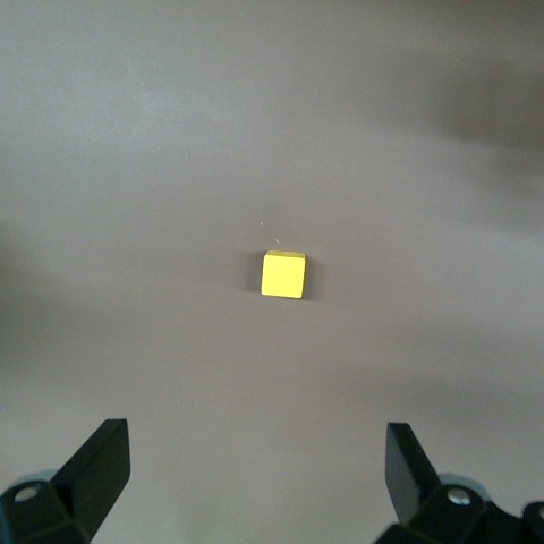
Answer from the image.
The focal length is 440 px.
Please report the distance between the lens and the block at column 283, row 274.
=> Approximately 529 millimeters.
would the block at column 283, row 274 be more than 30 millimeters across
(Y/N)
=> Y
